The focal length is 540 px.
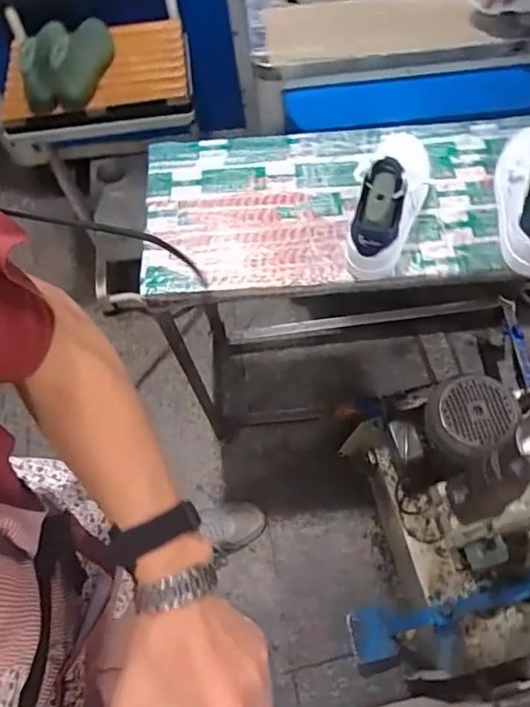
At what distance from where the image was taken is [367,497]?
4.297 feet

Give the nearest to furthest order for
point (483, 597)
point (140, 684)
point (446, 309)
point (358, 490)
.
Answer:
point (140, 684) < point (483, 597) < point (358, 490) < point (446, 309)

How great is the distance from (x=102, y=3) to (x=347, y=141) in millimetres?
720

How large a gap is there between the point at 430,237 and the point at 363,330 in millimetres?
705

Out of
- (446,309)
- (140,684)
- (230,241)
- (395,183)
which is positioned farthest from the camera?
(446,309)

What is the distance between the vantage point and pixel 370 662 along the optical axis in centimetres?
115.3

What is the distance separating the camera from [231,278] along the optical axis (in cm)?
84.2

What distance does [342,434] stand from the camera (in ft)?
4.485

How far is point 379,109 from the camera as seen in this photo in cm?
105.8

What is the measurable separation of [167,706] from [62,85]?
1.069 metres

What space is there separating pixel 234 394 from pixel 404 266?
0.760 metres

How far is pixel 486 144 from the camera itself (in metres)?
0.917

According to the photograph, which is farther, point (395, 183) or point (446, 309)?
point (446, 309)

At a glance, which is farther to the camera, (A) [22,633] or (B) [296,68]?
(B) [296,68]

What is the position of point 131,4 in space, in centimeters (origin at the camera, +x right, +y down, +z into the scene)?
(-30.0, -78.8, 124.2)

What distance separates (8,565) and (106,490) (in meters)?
0.074

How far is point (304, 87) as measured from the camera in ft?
3.204

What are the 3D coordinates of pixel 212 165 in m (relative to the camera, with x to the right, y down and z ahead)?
(-0.090, -0.324, 0.940)

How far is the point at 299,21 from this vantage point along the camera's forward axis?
0.999 m

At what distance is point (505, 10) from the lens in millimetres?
889

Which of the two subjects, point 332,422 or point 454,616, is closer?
point 454,616

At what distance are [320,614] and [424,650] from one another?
0.798 feet

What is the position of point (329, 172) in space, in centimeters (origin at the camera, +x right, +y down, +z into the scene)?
(11.0, -30.8, 91.0)
